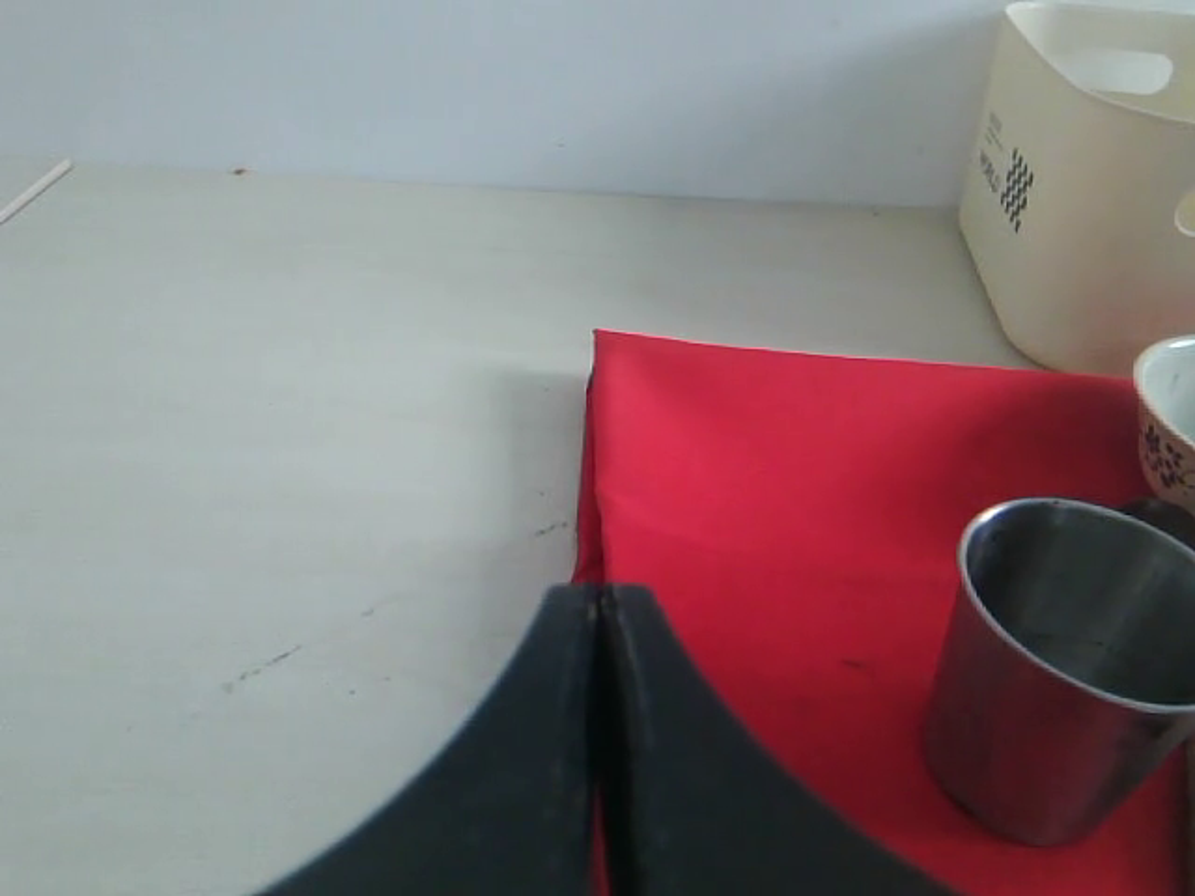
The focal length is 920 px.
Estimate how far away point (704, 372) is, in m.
0.431
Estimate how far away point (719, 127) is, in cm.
63.0
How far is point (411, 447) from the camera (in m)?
0.418
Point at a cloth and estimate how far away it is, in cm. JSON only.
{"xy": [790, 495], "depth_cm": 38.8}
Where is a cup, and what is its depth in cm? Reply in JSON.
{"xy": [1065, 682], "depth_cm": 23.0}
